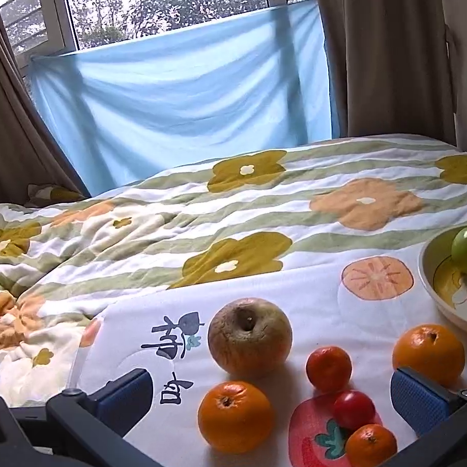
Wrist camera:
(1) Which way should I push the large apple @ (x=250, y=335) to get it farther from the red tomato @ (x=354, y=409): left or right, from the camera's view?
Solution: left
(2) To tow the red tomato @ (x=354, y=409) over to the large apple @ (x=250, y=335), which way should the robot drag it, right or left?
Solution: left
